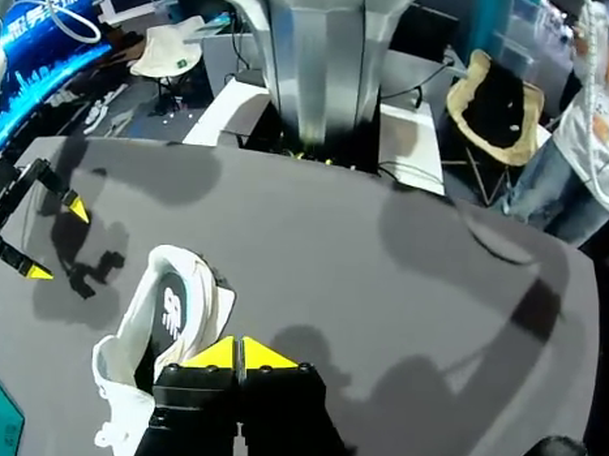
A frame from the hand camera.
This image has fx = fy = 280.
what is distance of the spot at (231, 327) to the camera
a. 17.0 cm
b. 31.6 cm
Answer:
b. 31.6 cm
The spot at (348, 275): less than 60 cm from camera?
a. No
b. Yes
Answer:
b. Yes
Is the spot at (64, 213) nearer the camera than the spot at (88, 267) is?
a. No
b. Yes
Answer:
a. No
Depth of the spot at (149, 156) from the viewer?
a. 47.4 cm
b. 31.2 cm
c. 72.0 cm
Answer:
a. 47.4 cm
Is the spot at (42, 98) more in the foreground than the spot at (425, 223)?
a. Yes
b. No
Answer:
b. No
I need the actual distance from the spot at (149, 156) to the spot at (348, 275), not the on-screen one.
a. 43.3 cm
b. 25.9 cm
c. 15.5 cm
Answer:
a. 43.3 cm
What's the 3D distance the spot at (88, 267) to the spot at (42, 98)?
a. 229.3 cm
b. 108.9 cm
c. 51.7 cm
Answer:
a. 229.3 cm
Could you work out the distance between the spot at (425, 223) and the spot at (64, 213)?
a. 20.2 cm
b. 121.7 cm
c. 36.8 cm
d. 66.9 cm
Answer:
d. 66.9 cm
